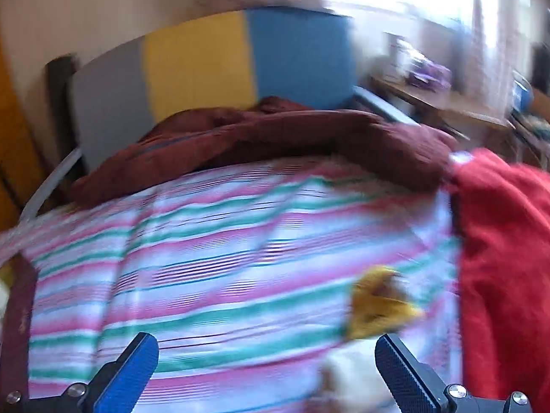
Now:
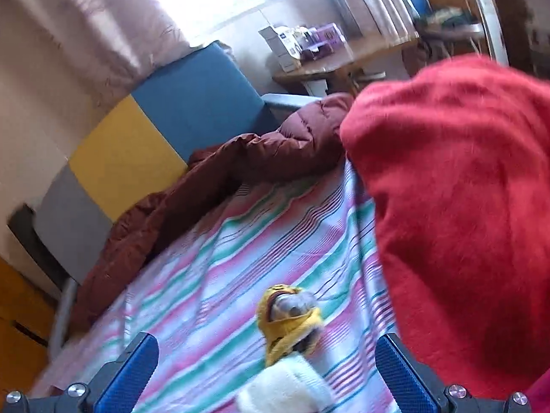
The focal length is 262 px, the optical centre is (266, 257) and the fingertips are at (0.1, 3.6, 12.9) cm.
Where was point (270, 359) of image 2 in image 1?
[366, 331]
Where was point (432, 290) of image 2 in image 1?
[496, 332]
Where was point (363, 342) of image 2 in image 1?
[433, 347]
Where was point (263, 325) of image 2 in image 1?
[364, 296]
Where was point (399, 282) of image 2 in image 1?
[478, 315]
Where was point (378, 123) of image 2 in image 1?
[497, 188]
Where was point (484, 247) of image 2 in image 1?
[538, 320]
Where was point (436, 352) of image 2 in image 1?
[492, 378]
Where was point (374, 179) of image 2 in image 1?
[477, 226]
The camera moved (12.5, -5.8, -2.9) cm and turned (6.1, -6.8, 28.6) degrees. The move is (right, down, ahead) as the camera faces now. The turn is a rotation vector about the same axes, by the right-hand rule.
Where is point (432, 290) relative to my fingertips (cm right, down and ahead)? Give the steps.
Same point in image 1: (496, 332)
Lens distortion: too large to triangulate
Depth by eye ≈ 17.1 cm
Right of the camera ≈ 12.8 cm
Down from the camera ≈ 2.5 cm
Offset = (right, down, depth) - fingertips = (12.8, 2.5, 17.1) - (0.1, 3.6, 12.9) = (12.7, -1.1, 4.2) cm
Would the fingertips close on that exact spot? no
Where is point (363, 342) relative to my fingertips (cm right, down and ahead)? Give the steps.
Same point in image 1: (433, 347)
Lens distortion: too large to triangulate
Depth by eye ≈ 19.8 cm
Right of the camera ≈ 8.0 cm
Down from the camera ≈ 7.0 cm
Offset = (right, down, depth) - fingertips = (8.0, 7.0, 19.8) - (0.1, 3.6, 12.9) = (7.9, 3.4, 6.9) cm
Would the fingertips close on that exact spot? no
